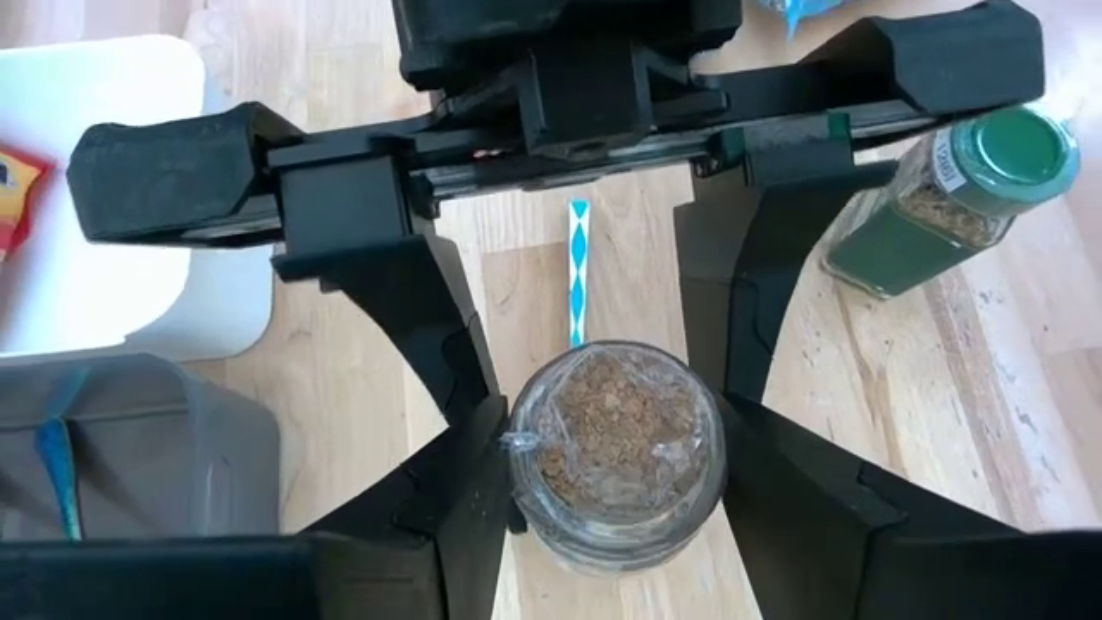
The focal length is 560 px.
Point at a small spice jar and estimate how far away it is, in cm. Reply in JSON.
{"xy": [613, 440], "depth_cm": 10.0}
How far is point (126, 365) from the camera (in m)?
0.255
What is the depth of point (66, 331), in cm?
30.7
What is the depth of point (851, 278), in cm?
30.3
